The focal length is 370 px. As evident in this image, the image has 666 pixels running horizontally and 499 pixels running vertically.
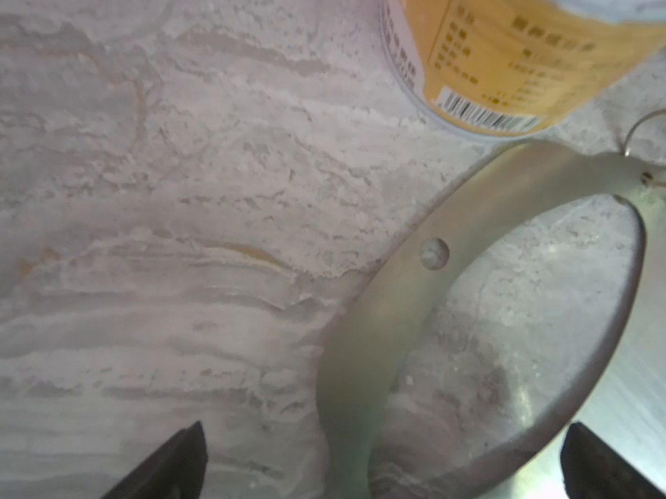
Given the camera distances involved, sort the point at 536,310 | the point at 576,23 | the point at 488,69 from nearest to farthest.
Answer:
the point at 576,23, the point at 488,69, the point at 536,310

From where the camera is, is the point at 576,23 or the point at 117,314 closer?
the point at 576,23

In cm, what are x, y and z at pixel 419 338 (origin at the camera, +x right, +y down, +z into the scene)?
(2.7, 2.5, 11.1)

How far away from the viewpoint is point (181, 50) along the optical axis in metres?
0.118

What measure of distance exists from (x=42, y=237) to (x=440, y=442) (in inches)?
5.06

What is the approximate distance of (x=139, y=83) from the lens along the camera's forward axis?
0.118 m

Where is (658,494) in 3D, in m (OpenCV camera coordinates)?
(0.061, 0.043, 0.062)

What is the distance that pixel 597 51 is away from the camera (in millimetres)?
63

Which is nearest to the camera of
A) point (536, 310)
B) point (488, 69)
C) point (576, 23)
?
point (576, 23)

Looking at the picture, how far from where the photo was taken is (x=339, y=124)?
0.115m

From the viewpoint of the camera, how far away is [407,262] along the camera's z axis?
0.368 feet

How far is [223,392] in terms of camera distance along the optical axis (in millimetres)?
114

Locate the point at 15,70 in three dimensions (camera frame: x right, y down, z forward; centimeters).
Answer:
(-9.2, -4.9, 12.0)

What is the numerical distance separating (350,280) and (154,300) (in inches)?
2.23

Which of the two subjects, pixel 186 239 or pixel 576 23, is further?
pixel 186 239

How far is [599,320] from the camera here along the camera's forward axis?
0.108 m

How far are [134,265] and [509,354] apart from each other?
0.377 feet

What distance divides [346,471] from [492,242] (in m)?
0.078

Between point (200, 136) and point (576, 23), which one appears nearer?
point (576, 23)

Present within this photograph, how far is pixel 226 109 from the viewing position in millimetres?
117

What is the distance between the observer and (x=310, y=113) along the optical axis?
115mm

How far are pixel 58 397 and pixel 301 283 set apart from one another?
0.073 m

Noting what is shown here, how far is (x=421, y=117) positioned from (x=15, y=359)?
0.134 meters
